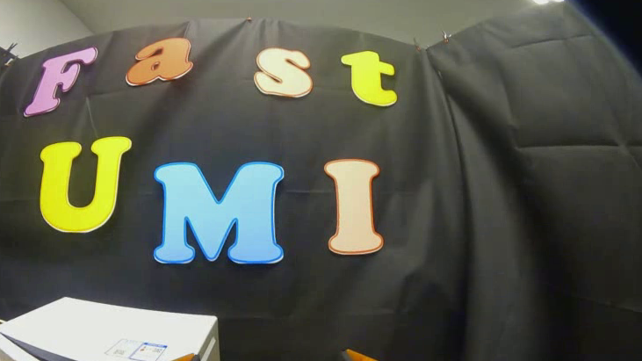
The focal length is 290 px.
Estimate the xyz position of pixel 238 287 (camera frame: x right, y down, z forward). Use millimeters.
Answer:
(-208, 308, 646)

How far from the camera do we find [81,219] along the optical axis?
574 mm

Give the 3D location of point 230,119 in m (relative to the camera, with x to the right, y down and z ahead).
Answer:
(-0.247, -0.209, 0.764)

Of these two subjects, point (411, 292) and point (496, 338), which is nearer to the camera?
point (496, 338)

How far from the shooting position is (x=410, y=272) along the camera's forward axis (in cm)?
72.9

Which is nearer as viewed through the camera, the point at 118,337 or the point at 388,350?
the point at 118,337

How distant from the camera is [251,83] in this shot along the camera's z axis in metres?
0.813

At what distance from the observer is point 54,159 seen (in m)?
0.580

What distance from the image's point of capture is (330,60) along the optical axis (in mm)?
907

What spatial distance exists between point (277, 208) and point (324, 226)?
0.134m

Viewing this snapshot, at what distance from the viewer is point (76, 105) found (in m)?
0.648

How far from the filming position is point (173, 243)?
2.079 feet

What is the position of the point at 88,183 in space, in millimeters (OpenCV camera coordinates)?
(-655, -34, 610)

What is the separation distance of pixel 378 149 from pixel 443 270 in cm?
43.3

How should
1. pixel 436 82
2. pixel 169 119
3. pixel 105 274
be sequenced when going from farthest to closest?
1. pixel 436 82
2. pixel 169 119
3. pixel 105 274

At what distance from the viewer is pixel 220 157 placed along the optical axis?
0.727 meters

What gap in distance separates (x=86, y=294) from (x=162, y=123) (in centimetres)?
61.4

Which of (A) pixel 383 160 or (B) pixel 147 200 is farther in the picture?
(A) pixel 383 160

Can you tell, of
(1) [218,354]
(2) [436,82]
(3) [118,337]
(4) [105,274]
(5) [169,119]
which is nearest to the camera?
(3) [118,337]

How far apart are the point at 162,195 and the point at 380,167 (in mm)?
617

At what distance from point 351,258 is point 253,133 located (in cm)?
47.5

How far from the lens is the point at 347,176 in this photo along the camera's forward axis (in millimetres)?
785

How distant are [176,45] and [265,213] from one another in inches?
29.69
